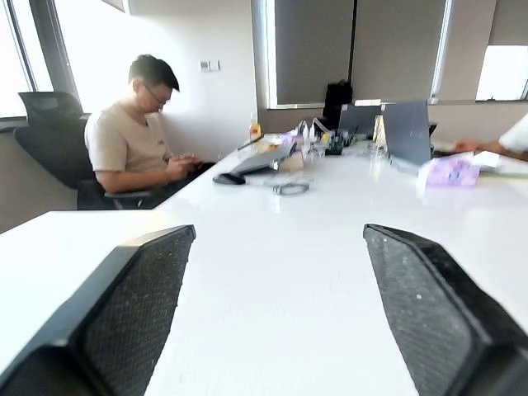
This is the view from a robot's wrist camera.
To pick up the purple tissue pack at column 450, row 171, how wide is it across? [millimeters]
Approximately 76mm
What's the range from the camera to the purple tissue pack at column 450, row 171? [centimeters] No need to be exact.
Approximately 64cm
